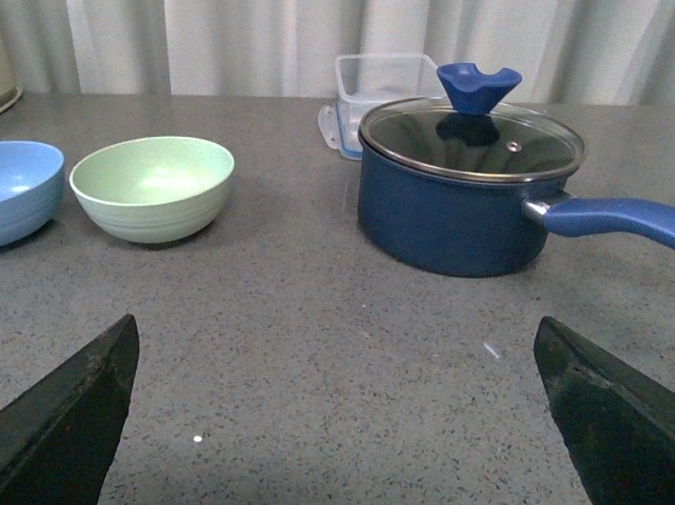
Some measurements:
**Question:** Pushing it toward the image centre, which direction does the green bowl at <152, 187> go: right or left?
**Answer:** Right.

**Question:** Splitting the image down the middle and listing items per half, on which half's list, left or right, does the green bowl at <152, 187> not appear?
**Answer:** Right.

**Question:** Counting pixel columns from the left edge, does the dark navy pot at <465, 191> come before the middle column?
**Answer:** No.

